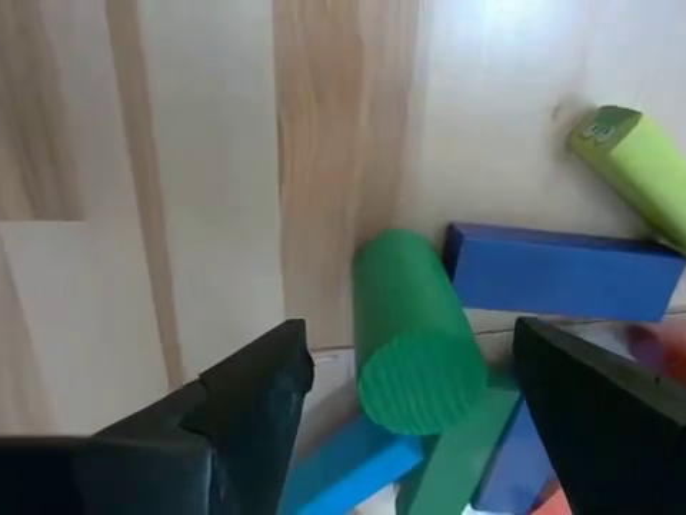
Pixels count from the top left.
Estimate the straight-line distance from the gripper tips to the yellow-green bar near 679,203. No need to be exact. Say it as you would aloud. Eight centimetres
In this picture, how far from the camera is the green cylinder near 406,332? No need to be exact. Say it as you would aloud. Ten centimetres
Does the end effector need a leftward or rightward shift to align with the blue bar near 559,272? Right
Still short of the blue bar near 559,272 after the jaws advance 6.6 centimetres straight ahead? No
